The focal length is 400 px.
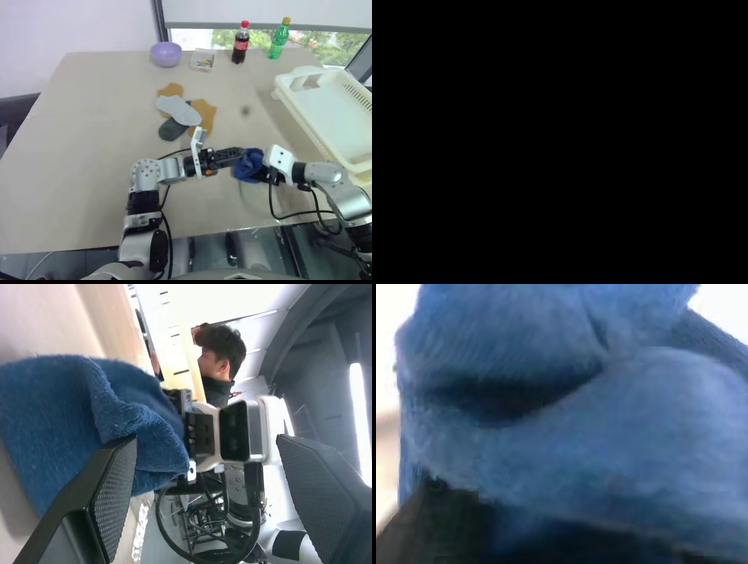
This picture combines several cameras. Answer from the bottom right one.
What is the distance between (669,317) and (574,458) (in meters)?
0.033

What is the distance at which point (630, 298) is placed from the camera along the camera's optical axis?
0.206 ft

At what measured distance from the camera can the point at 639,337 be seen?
0.063 meters

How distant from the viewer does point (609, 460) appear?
0.172 feet

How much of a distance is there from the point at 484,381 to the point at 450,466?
14 mm

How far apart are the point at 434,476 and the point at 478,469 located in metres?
0.011

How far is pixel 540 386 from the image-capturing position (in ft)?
0.200

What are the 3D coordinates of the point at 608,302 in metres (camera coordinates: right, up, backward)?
(0.007, 0.019, -0.062)

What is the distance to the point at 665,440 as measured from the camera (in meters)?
0.054

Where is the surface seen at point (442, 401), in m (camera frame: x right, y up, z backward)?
(-0.019, 0.004, -0.062)

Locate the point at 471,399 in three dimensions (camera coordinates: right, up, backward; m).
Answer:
(-0.014, 0.004, -0.061)

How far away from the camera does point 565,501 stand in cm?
5.4

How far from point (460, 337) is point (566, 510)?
0.029 metres

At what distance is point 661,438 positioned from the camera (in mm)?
54

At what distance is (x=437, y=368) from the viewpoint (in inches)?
2.44

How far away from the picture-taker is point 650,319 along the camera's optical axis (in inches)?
2.54
